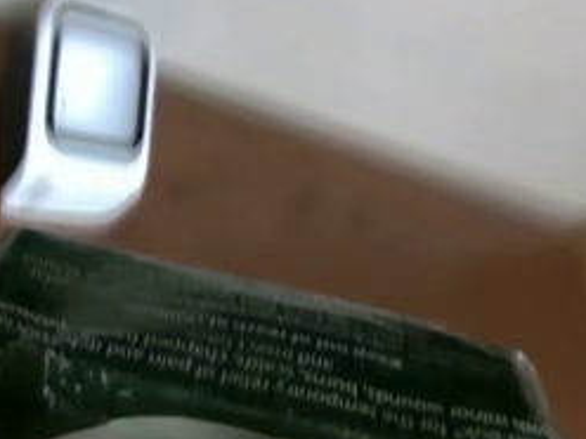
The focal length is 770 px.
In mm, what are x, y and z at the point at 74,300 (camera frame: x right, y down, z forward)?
(-22, 8, 74)

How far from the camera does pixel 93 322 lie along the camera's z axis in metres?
0.072

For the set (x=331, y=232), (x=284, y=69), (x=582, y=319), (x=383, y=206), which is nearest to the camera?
(x=284, y=69)

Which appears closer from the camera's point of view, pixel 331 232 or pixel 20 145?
pixel 20 145

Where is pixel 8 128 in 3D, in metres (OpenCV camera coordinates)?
(-0.201, -0.065, 0.522)

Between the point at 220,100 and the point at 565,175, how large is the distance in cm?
46.2

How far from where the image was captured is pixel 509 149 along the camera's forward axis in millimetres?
858

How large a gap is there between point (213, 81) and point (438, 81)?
204 mm

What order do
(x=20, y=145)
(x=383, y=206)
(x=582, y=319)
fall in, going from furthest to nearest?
(x=582, y=319), (x=383, y=206), (x=20, y=145)

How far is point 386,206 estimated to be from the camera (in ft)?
2.803

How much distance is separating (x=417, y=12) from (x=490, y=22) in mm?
67

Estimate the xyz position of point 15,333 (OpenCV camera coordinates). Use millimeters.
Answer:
(-25, 10, 67)

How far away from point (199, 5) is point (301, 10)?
79mm

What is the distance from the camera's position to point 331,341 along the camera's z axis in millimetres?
79

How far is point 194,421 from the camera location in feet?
0.220

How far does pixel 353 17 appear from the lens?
0.606 meters

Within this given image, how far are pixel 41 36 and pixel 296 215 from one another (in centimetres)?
32.5

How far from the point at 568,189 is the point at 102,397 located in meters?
0.990

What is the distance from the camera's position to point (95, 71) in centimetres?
49.5

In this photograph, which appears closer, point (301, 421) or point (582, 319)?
point (301, 421)

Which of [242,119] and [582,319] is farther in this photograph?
[582,319]

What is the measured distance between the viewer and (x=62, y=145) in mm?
474

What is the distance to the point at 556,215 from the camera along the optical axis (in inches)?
43.10
